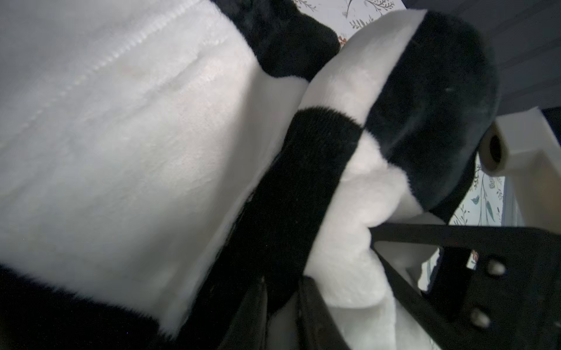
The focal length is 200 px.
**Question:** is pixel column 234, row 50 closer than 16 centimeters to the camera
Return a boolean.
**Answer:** True

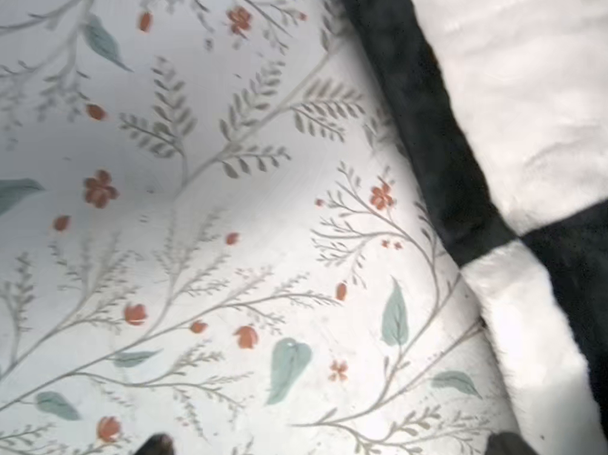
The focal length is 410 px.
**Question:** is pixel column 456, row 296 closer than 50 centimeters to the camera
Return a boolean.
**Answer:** True

